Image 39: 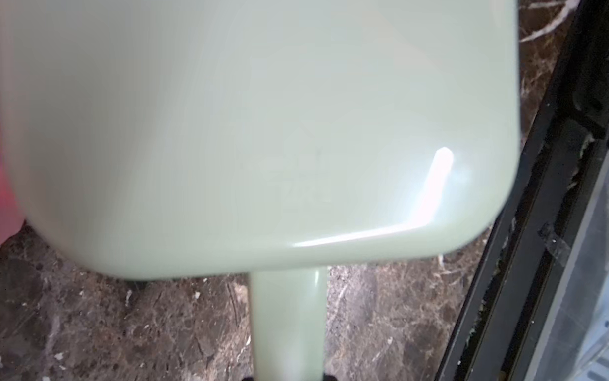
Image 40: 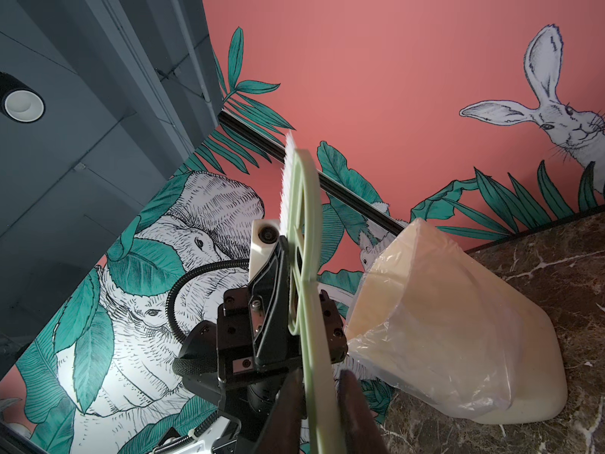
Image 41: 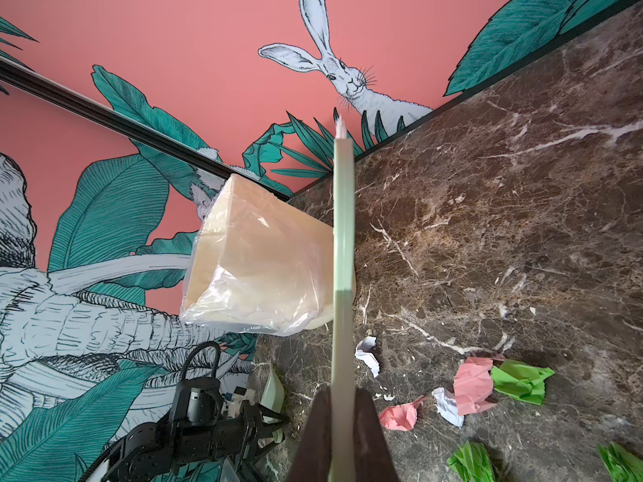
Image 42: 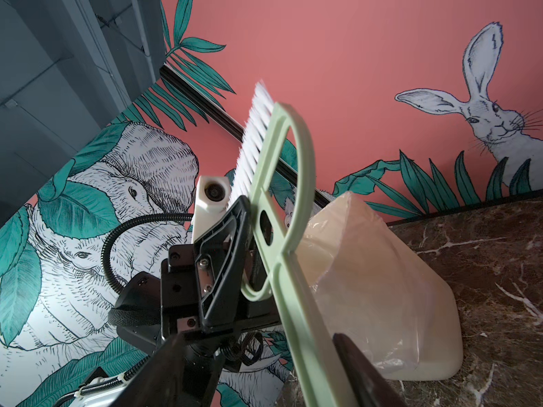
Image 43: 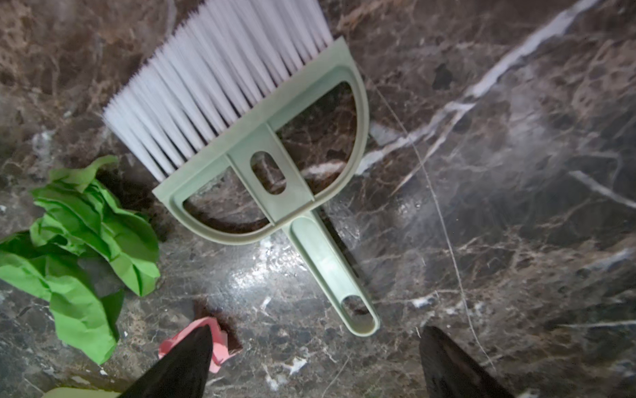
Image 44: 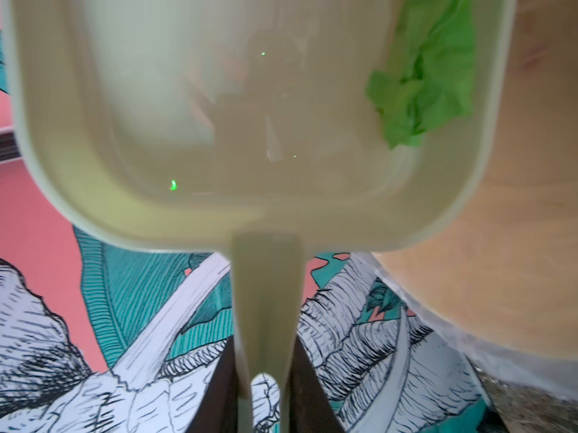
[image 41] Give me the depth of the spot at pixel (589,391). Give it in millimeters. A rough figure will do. 226 mm.
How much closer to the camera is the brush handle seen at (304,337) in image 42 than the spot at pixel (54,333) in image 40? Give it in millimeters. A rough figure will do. 666 mm.
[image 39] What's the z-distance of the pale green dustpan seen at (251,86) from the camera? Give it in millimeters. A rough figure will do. 55 mm.
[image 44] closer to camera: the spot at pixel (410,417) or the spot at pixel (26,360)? The spot at pixel (26,360).
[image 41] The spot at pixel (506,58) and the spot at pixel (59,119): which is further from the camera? The spot at pixel (59,119).
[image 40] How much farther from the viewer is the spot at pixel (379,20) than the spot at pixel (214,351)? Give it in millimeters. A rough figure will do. 191 mm.
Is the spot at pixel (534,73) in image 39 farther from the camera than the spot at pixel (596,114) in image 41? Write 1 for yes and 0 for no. 0
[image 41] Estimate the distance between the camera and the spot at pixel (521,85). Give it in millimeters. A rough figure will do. 369 mm.
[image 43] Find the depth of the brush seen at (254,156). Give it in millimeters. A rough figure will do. 112 mm.
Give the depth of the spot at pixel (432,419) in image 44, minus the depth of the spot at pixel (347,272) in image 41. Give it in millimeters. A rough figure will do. 353 mm.
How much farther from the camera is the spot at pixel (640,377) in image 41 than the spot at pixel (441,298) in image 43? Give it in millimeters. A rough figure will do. 72 mm.
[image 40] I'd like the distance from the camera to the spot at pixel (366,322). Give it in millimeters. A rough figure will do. 471 mm.
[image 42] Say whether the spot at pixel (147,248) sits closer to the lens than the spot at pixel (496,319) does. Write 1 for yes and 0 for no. 0
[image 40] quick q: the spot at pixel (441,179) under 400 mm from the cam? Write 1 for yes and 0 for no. 0
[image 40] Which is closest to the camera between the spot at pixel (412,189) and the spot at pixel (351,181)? The spot at pixel (412,189).
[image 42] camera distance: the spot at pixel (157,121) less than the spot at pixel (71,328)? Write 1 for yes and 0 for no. 0
